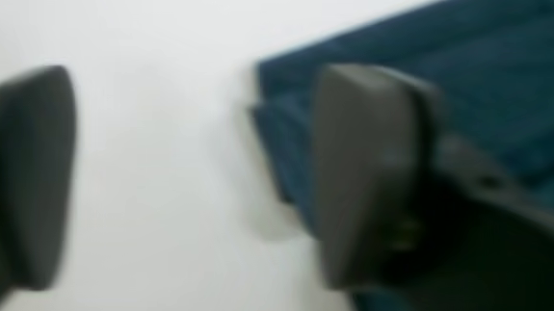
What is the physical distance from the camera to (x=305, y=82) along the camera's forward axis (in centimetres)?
23.3

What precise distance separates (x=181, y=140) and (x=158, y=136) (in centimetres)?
1.3

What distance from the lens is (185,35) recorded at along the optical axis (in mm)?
249

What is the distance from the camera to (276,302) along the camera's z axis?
0.244m

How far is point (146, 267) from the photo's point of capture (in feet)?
0.851

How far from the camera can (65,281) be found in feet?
0.892

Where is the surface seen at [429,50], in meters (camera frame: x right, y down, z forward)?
(0.061, -0.044, 0.224)

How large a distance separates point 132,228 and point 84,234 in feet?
0.096

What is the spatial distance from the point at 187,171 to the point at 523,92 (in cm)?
14.7

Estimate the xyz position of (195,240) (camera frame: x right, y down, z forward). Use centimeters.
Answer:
(-4.0, 4.1, 25.3)

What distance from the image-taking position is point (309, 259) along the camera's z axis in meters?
0.240

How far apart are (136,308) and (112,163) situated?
0.245ft

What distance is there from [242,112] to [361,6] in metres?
0.070

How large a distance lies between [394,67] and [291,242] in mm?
88

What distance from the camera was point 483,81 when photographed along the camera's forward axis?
218 millimetres

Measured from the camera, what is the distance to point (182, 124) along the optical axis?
25.2cm

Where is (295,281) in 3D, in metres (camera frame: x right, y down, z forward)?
(0.007, 0.057, 0.242)

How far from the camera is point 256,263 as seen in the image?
246 mm
